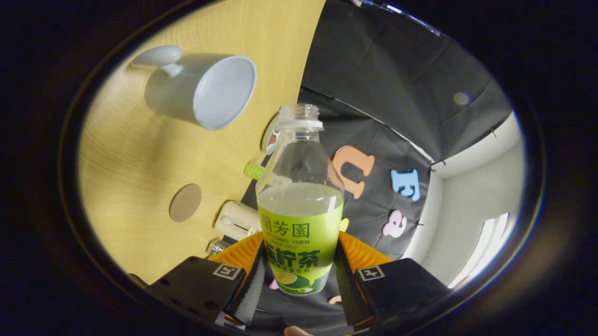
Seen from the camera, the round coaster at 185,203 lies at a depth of 0.28 m.
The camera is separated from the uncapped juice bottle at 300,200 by 0.09 m.
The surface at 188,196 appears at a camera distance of 0.28 m.
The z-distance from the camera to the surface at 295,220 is 0.09 m.
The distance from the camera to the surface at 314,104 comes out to 0.88 m.
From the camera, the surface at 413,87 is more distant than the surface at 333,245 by 0.52 m.
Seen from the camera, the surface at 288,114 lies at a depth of 0.10 m.
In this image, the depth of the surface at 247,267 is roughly 0.08 m.
